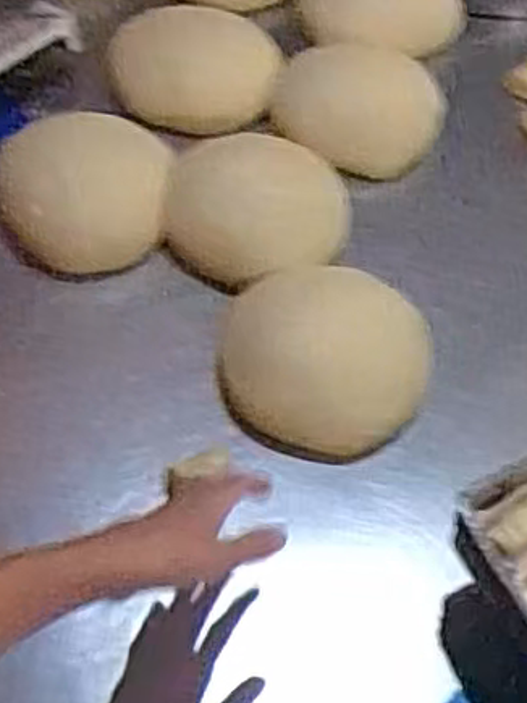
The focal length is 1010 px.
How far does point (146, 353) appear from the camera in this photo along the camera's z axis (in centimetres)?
102.6

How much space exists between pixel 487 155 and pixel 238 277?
0.373 metres

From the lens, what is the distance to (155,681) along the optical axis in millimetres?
783

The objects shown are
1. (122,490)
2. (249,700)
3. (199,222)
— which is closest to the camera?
(249,700)

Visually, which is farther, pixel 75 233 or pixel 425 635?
pixel 75 233

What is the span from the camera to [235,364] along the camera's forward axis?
997mm

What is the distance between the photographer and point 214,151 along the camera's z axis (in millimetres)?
1108

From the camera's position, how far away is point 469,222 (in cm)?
113.5

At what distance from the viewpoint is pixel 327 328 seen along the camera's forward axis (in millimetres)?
995

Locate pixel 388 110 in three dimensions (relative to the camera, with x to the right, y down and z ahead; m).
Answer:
(0.158, -0.303, 1.265)

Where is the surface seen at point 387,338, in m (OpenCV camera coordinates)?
(0.122, -0.013, 0.982)

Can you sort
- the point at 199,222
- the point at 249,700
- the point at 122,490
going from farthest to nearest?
the point at 199,222, the point at 122,490, the point at 249,700

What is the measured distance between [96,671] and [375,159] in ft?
2.318

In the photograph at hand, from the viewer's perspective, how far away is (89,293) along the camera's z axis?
106.6cm

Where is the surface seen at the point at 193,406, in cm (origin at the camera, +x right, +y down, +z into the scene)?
(-6.6, 5.3, 98.2)

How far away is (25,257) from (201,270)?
18.7 cm

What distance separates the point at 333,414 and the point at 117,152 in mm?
376

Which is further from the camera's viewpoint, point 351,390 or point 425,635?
point 351,390

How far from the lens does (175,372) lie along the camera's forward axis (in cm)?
101.2

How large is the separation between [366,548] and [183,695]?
0.601 ft

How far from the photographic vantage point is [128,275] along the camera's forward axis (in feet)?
3.485

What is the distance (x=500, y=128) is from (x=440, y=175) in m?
0.123
